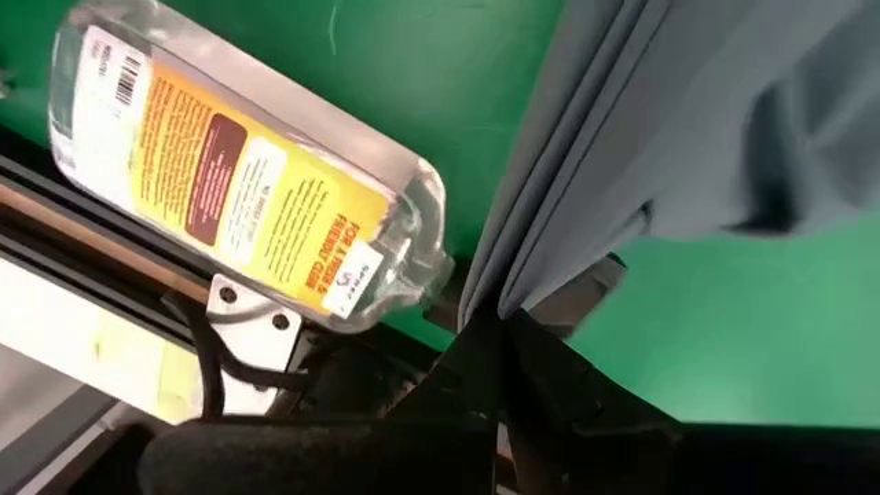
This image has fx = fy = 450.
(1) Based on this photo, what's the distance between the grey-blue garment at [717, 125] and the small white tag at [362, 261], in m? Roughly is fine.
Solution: 0.14m
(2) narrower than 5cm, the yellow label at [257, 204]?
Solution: Nope
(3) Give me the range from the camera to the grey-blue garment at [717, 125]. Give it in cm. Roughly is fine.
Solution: 15cm
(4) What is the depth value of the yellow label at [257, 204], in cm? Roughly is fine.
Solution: 17cm
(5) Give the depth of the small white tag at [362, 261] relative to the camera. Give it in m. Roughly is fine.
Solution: 0.17m
